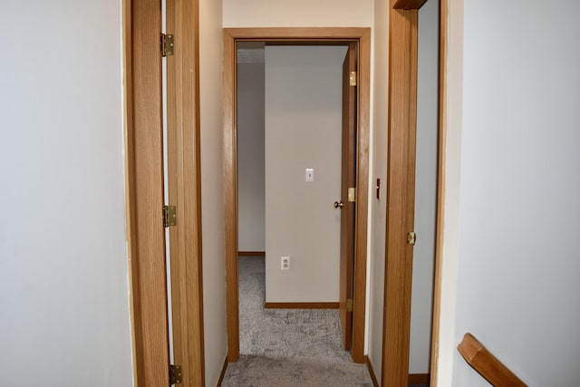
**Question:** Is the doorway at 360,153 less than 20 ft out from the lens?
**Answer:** yep

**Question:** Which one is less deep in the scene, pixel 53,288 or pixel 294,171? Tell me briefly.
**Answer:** The nearer to the camera, of pixel 53,288 and pixel 294,171, is pixel 53,288.

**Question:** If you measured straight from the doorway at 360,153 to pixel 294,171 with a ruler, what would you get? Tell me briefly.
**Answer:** Going straight from the doorway at 360,153 to pixel 294,171 covers 3.3 ft.

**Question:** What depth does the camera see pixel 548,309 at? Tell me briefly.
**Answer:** Pixel 548,309 appears at a camera distance of 6.0 ft.

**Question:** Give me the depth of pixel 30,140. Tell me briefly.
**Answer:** Along the camera's viewing axis, pixel 30,140 is 5.1 ft out.

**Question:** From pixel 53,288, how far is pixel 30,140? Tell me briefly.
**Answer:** The distance separating pixel 53,288 and pixel 30,140 is roughly 1.5 ft.

